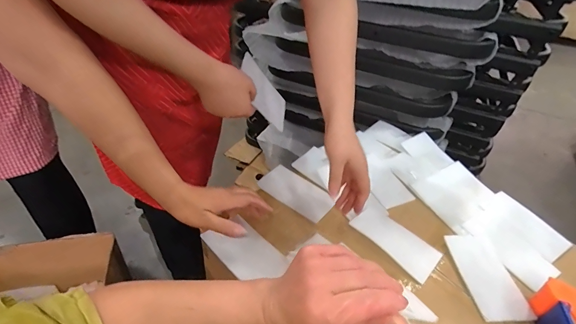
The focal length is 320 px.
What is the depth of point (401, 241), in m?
0.537
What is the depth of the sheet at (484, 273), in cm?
50.7
